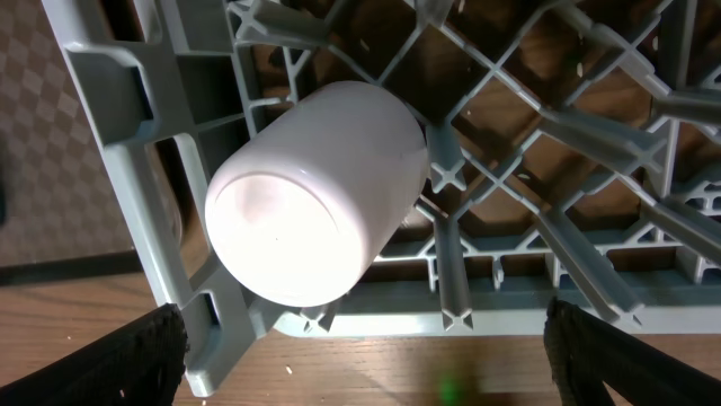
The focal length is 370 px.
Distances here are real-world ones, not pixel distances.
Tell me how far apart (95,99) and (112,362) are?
0.09 m

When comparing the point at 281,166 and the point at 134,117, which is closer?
the point at 281,166

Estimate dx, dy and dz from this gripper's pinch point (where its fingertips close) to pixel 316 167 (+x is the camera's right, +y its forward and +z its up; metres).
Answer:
(-0.011, 0.008, 0.044)

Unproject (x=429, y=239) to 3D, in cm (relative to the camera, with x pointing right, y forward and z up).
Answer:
(4.2, 21.0, -2.2)

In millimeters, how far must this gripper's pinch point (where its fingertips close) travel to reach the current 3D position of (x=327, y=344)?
184

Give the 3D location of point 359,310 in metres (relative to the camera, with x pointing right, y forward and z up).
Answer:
(0.002, 0.214, -0.064)

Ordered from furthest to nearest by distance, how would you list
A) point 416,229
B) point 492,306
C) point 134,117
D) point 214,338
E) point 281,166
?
1. point 416,229
2. point 492,306
3. point 214,338
4. point 134,117
5. point 281,166

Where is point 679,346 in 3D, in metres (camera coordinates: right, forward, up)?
(0.196, 0.220, -0.088)

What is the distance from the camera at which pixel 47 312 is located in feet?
0.98

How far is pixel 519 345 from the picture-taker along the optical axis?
0.782 ft

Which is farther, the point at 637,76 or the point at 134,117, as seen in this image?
the point at 637,76

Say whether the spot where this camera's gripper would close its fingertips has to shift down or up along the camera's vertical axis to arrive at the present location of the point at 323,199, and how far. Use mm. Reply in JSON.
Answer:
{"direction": "up", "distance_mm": 35}

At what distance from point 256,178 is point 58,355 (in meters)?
0.35

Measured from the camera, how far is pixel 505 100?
0.610ft

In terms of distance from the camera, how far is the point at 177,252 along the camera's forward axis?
0.452 ft

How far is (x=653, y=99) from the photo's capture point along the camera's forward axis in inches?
6.63

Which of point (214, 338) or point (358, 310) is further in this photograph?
point (358, 310)

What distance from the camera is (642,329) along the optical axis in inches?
7.28

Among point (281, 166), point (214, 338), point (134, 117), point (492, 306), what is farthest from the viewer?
point (492, 306)

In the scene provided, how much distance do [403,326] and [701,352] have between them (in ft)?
0.60

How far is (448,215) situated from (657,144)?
0.11 metres

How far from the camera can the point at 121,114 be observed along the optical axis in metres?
0.12

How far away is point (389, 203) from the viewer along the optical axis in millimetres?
121

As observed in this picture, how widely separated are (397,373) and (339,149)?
21.0 cm

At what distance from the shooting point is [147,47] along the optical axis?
0.13 m

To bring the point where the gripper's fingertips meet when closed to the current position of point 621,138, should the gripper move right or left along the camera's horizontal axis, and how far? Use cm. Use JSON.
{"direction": "right", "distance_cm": 7.8}

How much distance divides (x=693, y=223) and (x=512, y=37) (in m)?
0.11
